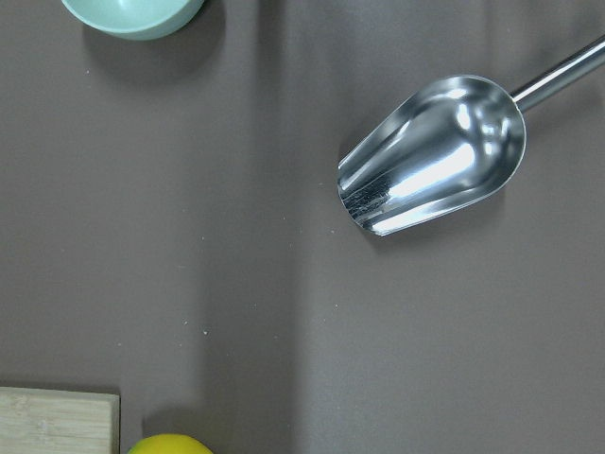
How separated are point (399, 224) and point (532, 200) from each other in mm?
115

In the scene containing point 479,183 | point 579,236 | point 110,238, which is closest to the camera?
point 479,183

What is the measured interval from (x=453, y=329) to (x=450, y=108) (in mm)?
181

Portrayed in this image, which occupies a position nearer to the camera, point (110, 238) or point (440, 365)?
point (440, 365)

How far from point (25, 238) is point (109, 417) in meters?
0.181

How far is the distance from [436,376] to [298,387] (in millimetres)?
117

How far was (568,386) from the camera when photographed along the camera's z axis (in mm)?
356

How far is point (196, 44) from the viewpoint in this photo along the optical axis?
0.395m

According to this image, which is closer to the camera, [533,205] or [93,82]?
[533,205]

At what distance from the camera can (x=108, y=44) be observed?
40.3 cm

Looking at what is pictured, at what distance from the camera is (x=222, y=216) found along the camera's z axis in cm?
38.8

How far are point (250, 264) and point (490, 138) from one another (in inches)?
8.68

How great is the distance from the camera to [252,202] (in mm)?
386

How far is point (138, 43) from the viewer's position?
401mm

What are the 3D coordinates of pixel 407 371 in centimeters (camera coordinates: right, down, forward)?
(8.8, 12.3, 36.9)

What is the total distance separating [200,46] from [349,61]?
134 millimetres

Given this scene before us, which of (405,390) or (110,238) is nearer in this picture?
(405,390)

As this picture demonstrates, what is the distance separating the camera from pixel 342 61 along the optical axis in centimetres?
38.1

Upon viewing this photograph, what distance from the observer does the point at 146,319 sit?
1.289 ft

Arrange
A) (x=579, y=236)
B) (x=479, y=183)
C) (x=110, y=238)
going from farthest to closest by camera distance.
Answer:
1. (x=110, y=238)
2. (x=579, y=236)
3. (x=479, y=183)

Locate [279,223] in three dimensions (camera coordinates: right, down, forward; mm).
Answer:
(-21, -2, 383)

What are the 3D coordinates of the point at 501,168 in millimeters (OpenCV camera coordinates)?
(150, -43, 331)

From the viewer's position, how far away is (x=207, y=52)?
39.4 cm
